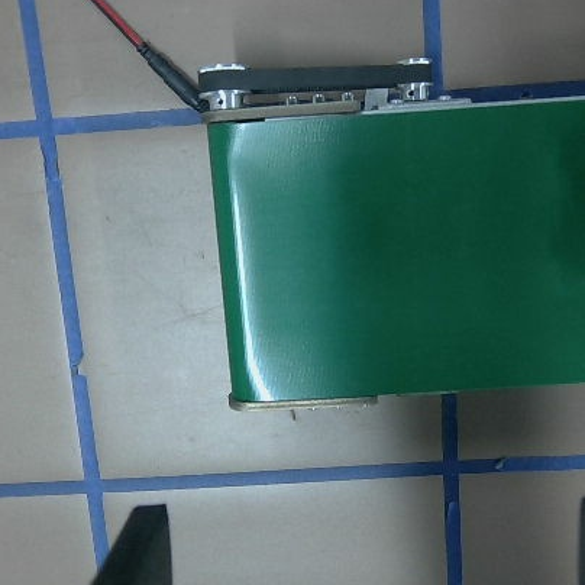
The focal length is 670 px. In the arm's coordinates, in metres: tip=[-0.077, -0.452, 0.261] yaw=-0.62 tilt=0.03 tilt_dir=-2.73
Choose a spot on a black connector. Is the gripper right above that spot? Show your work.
Black connector: at (186, 90)
Going straight down, the gripper lands at: (349, 330)
Offset right in the picture: about -0.094 m
Offset up in the picture: about 0.135 m
Picture right, in the arm's axes = (cos(yaw), sin(yaw)) = (cos(-0.62), sin(-0.62)) = (0.814, -0.581)
Picture up, in the arm's axes = (-sin(yaw), cos(yaw)) = (0.581, 0.814)
Move = offset right * picture right + offset up * picture up = -0.094 * (0.814, -0.581) + 0.135 * (0.581, 0.814) = (0.002, 0.165) m
Goal = tip + move = (-0.077, -0.452) + (0.002, 0.165) = (-0.075, -0.287) m
Length of the move = sqrt(0.002^2 + 0.165^2) = 0.165 m
Lined up (within 0.02 m)? 0.165 >= 0.02, so no
